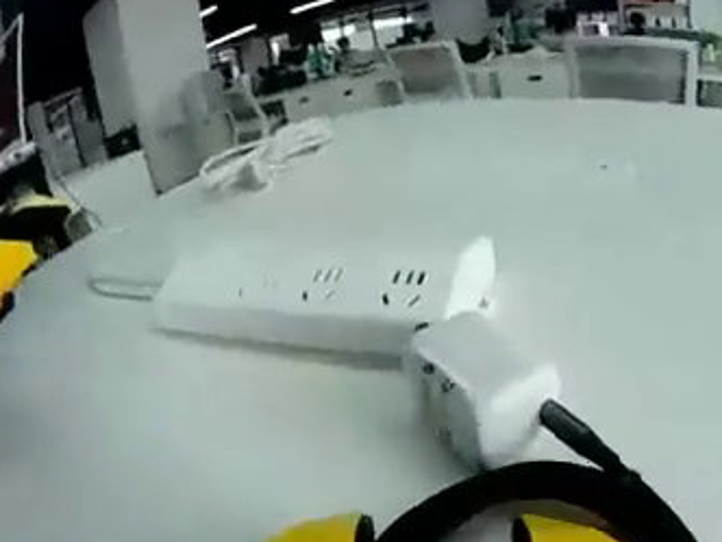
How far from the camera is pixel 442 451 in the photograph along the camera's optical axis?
161 millimetres

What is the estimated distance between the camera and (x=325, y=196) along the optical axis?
0.48 meters

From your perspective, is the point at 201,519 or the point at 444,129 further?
the point at 444,129

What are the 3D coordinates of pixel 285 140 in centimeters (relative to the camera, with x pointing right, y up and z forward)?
(-11.8, 19.7, 67.3)

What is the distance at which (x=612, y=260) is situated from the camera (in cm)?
25.5

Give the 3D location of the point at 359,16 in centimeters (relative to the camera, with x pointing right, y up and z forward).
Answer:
(-14.3, 312.6, 504.8)

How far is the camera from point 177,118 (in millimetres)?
4406

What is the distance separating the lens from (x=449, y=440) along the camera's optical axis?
165 millimetres

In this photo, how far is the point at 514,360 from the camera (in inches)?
5.46

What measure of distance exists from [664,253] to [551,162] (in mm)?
229

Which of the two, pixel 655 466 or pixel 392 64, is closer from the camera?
pixel 655 466

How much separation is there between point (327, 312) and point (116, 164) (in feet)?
7.24

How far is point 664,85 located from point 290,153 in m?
1.29

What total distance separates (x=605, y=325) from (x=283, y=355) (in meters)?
0.17

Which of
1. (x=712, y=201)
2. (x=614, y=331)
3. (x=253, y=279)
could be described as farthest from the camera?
(x=712, y=201)

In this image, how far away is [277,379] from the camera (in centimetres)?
22.2

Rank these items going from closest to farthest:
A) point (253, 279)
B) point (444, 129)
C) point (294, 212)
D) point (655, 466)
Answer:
point (655, 466) < point (253, 279) < point (294, 212) < point (444, 129)

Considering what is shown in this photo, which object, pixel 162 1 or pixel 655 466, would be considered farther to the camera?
pixel 162 1

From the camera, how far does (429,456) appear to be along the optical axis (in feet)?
0.53

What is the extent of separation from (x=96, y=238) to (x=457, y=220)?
0.55m

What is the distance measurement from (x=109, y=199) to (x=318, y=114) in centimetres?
152.6

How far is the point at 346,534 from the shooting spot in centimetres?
9.5

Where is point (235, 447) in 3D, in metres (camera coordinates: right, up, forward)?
(-0.057, -0.075, 0.186)
